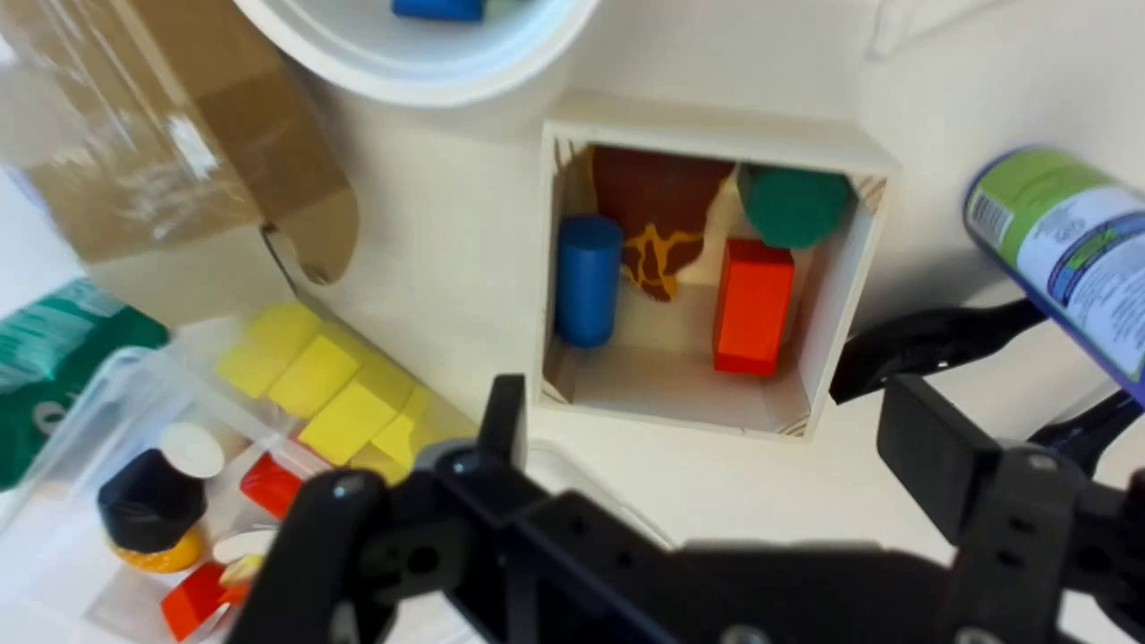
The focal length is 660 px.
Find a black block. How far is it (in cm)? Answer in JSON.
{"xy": [150, 501], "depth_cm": 37.1}
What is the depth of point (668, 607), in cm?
7.4
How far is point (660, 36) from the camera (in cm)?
27.5
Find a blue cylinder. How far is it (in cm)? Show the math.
Pixel: (587, 282)
Edges: (586, 348), (591, 214)
Size in the image = √((591 - 586)² + (348 - 214)²) = 134 px
Real size ≈ 6.4 cm
Distance from the camera = focal length × real size / size in the image = 660 × 6.4 / 134 = 31.5 cm
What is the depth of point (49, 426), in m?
0.300
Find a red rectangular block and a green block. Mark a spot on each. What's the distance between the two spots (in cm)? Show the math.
Red rectangular block: at (754, 305), depth ≈ 29.8 cm
Green block: at (796, 206), depth ≈ 26.8 cm
Offset in the image plane ≈ 4.1 cm
Depth offset = 29.8 - 26.8 = 3.0 cm
Distance = √(offset in the image plane² + depth offset²) = √(4.1² + 3.0²) = 5.1 cm
